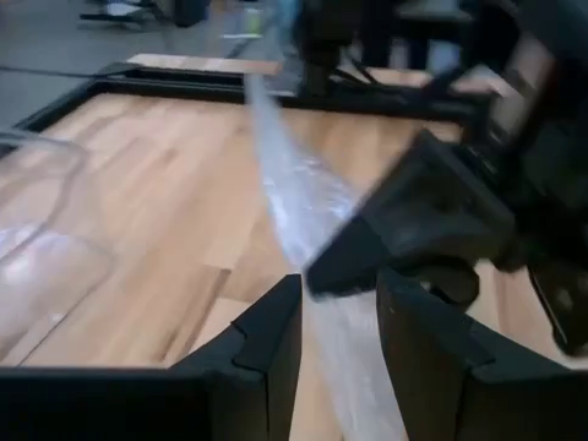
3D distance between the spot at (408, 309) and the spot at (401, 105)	52.4 centimetres.
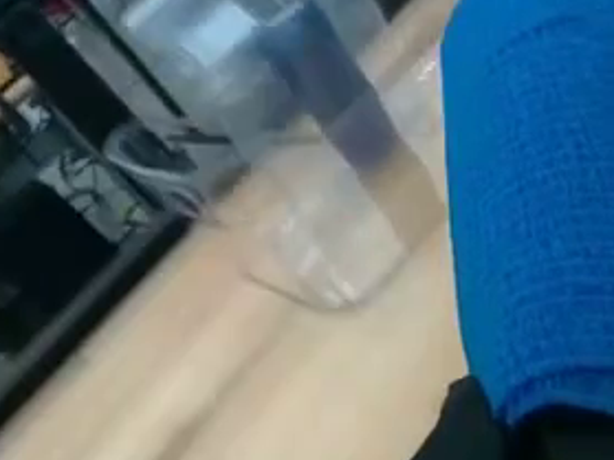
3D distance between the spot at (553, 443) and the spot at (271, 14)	40.1 centimetres.
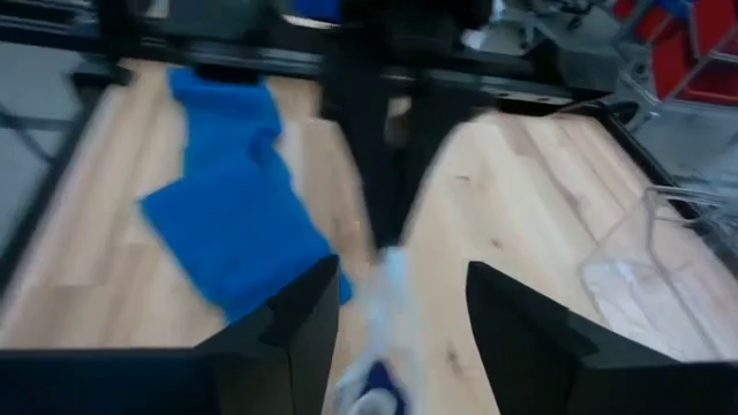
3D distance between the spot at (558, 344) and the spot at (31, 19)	58.8 centimetres.
